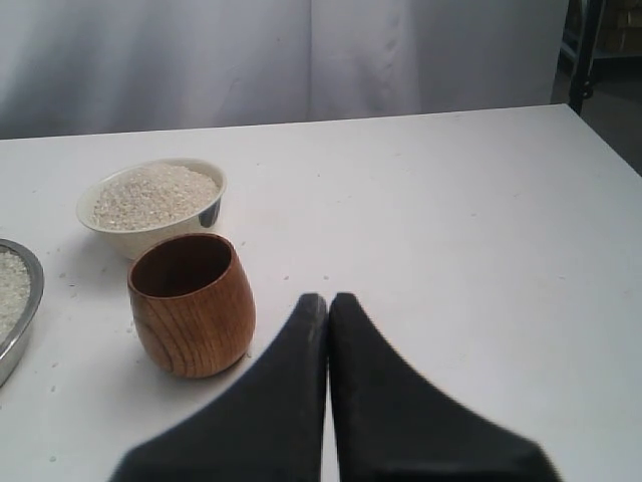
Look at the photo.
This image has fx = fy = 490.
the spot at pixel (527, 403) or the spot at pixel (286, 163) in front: the spot at pixel (527, 403)
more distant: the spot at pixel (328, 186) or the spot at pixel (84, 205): the spot at pixel (328, 186)
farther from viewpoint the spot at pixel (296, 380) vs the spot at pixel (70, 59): the spot at pixel (70, 59)
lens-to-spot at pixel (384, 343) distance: 91 millimeters
